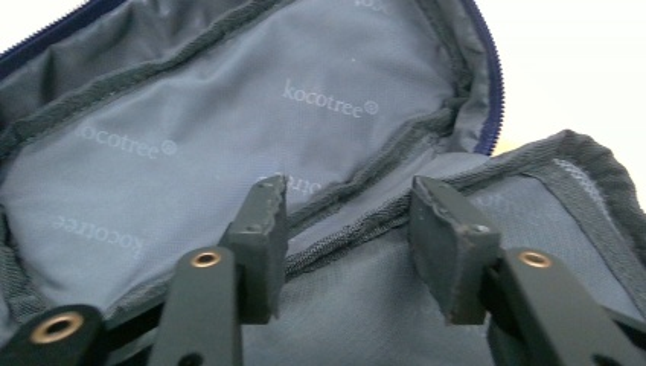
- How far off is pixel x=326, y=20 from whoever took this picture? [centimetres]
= 18.0
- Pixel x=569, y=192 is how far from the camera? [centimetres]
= 11.2
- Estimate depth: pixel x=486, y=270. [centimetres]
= 6.8
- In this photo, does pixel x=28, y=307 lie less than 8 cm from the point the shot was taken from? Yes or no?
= No.
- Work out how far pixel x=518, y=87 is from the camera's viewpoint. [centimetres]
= 16.6
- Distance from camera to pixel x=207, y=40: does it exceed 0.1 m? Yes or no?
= Yes.
